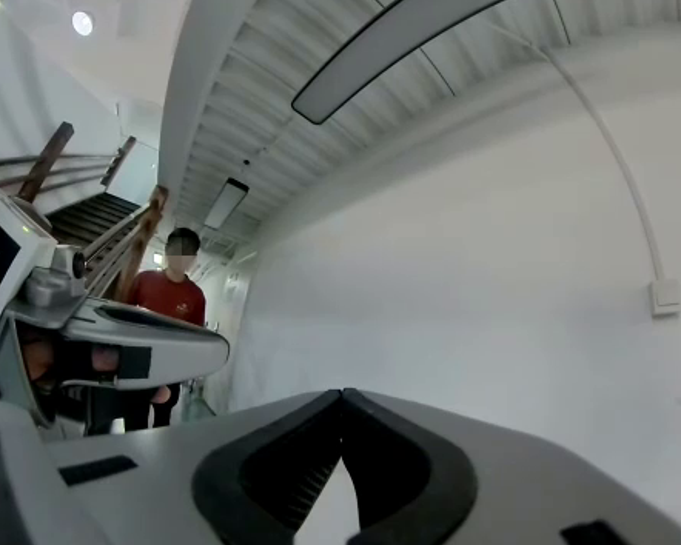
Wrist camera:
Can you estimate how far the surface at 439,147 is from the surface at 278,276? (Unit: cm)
129.9 cm
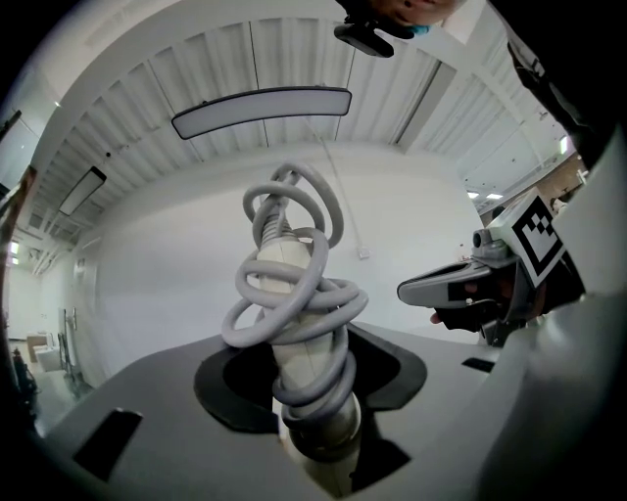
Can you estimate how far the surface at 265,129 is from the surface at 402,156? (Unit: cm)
119.4 cm
